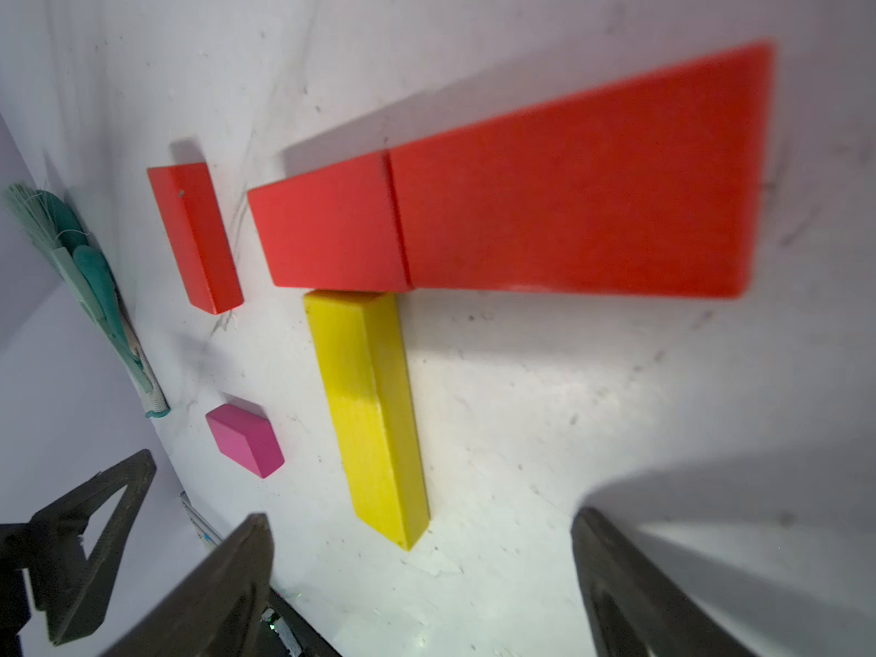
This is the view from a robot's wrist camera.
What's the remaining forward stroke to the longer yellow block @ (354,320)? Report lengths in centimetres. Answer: The longer yellow block @ (354,320): 3 cm.
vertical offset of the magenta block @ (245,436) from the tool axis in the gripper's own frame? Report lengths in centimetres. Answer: The gripper should go 6 cm down.
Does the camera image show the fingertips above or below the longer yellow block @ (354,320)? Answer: In the camera image, the fingertips are below the longer yellow block @ (354,320).
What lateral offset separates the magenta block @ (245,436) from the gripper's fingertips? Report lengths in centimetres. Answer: It's 10 cm left.
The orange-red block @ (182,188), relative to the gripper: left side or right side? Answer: Confirmed: left.
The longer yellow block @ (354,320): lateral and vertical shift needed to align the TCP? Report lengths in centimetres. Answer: 2 cm left and 4 cm up, roughly.
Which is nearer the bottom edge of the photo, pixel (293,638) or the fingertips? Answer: Pixel (293,638) is closer to the bottom edge than the fingertips.
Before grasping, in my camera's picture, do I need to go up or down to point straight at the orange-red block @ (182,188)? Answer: Up, toward the orange-red block @ (182,188).
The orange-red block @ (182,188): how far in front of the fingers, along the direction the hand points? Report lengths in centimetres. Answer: About 9 cm.
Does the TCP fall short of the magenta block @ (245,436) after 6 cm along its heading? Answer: Yes.
